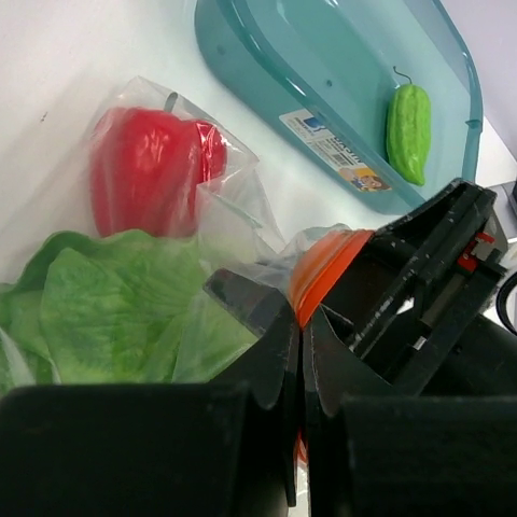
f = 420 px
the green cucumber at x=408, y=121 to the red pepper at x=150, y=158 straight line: 338 millimetres
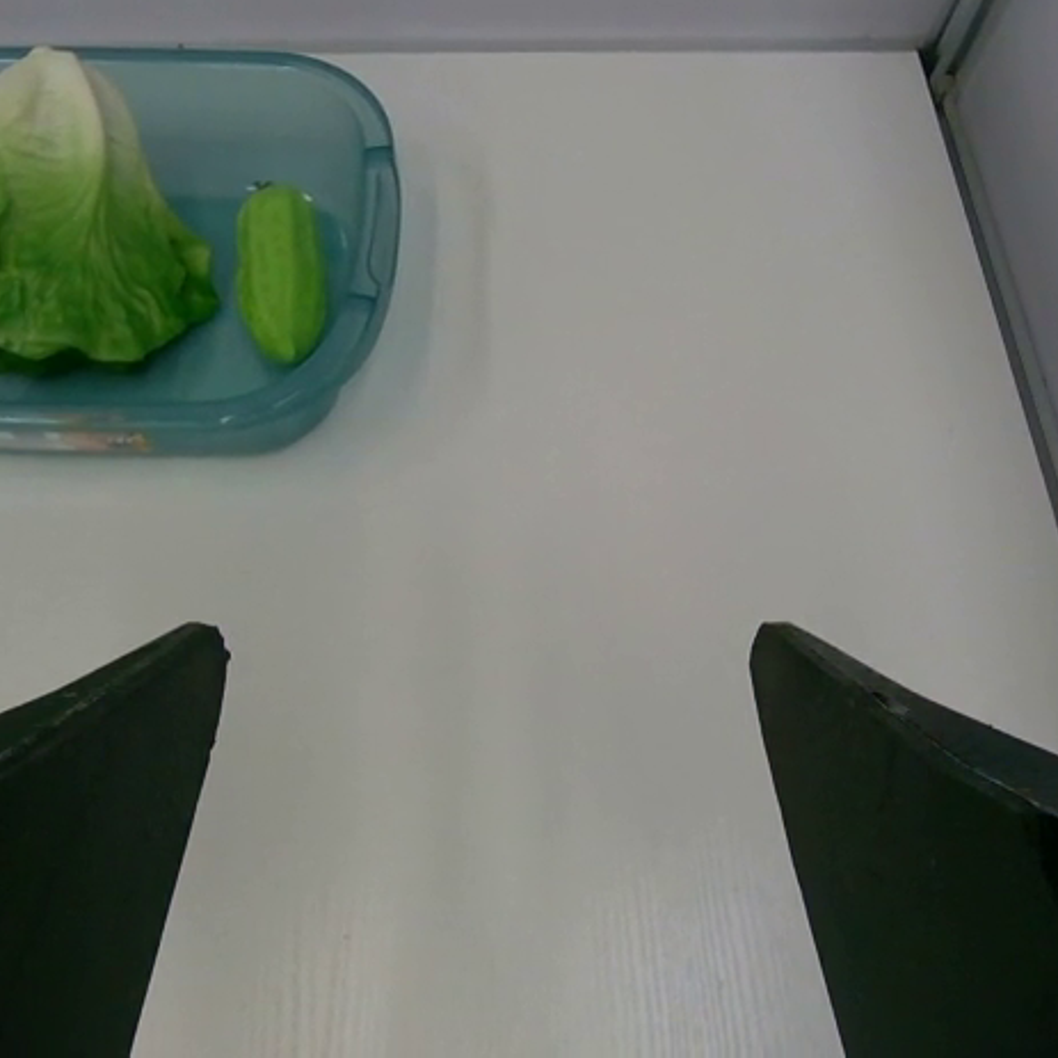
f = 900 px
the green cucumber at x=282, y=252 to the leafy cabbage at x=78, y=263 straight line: 104 millimetres
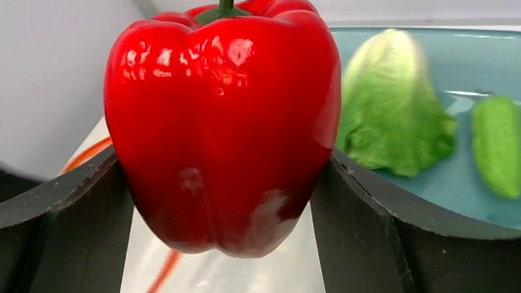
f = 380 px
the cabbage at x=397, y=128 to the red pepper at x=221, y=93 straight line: 361 millimetres
